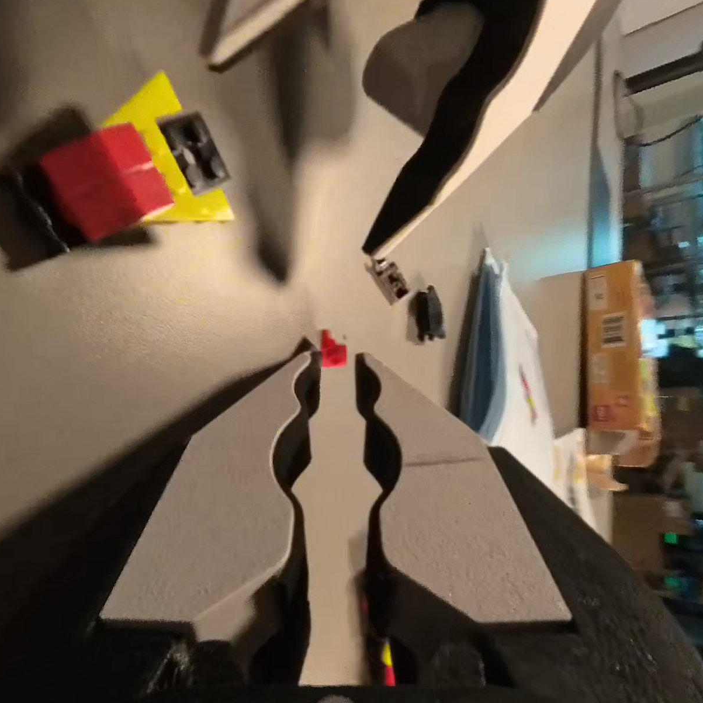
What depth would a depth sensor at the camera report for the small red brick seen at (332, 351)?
approx. 6.0 inches
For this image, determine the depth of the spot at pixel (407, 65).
approx. 6.4 inches
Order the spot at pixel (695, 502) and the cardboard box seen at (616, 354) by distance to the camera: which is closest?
the cardboard box seen at (616, 354)
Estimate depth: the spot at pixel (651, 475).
approx. 96.8 inches
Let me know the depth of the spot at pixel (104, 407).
approx. 4.0 inches
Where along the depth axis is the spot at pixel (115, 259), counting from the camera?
approx. 4.2 inches
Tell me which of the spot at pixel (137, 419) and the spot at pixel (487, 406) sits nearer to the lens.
the spot at pixel (137, 419)
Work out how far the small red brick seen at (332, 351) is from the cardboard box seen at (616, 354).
approx. 15.1 inches
